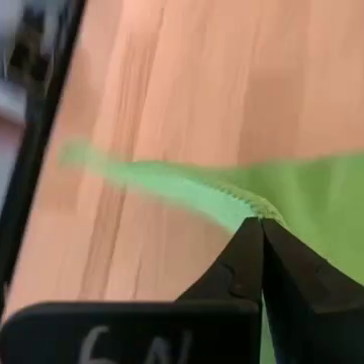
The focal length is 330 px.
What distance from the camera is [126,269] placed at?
0.278m

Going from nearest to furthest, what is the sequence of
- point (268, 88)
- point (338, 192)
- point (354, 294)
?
point (354, 294), point (338, 192), point (268, 88)

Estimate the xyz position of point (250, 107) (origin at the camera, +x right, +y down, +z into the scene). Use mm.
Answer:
(58, -63, 274)

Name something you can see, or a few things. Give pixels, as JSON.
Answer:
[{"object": "green towel", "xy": [249, 205]}]

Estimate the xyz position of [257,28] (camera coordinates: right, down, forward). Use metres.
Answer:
(0.068, -0.138, 0.291)

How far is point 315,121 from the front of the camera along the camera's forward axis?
0.251 m

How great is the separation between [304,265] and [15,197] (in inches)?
12.51

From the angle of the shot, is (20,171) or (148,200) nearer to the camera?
(148,200)

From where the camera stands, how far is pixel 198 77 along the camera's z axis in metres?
0.299

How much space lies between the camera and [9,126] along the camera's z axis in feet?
1.140

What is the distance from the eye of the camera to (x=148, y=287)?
0.267 metres

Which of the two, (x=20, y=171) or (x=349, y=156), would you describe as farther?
(x=20, y=171)

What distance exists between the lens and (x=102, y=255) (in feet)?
0.947

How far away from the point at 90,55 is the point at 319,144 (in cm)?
24.5

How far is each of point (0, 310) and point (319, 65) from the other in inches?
13.62

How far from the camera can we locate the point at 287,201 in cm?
24.1

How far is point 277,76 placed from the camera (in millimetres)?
272

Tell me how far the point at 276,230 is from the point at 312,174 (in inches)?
6.48
